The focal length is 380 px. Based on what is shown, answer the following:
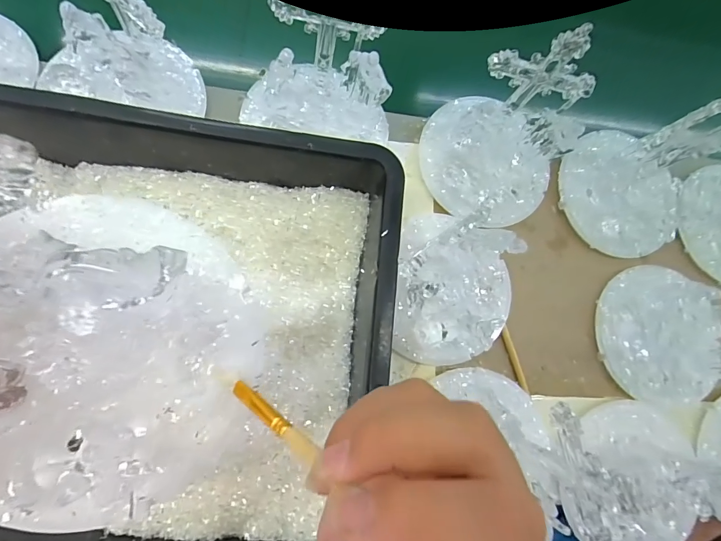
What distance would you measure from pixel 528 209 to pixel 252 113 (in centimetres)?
26.9

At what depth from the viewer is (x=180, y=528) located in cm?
23.3

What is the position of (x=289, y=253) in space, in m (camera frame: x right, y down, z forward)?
(-0.056, -0.014, 0.306)

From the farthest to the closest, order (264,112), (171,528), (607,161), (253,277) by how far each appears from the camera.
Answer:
1. (607,161)
2. (264,112)
3. (253,277)
4. (171,528)

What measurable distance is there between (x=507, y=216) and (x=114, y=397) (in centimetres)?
33.1

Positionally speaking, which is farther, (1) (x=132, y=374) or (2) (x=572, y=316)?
(2) (x=572, y=316)

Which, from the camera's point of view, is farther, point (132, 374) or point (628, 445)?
point (628, 445)

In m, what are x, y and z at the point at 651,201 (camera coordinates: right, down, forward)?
(0.283, -0.067, 0.372)

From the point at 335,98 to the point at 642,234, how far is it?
1.043ft

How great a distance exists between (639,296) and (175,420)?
39.3 cm

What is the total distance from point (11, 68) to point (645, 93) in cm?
62.7

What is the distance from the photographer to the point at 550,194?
0.37 meters

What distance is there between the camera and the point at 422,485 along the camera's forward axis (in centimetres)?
10.1

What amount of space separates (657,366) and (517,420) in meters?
0.15

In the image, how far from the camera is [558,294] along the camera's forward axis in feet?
1.17

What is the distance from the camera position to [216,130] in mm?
246

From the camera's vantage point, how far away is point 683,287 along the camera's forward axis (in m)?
0.33

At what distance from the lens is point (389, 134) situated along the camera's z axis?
1.194 ft

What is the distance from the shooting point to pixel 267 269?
30.0cm

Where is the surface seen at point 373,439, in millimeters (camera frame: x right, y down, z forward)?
(4, 50, 114)

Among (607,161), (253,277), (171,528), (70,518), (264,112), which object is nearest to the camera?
(70,518)

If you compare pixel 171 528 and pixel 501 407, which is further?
pixel 501 407

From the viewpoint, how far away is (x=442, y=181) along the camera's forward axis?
1.163 ft
